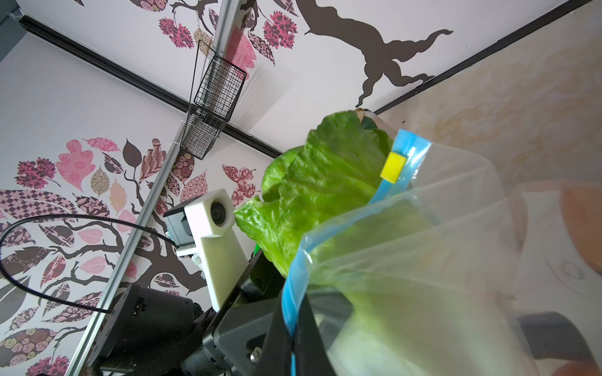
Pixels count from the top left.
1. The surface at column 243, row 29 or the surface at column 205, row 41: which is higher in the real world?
the surface at column 205, row 41
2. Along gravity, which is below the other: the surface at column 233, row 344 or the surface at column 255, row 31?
the surface at column 233, row 344
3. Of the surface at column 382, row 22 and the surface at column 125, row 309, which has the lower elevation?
the surface at column 382, row 22
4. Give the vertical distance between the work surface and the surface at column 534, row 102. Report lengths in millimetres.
about 0 mm
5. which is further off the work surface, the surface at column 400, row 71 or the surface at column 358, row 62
the surface at column 358, row 62
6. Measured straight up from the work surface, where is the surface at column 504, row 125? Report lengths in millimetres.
about 0 mm
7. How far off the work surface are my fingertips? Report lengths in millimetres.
about 289 mm
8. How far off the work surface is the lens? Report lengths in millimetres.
about 345 mm
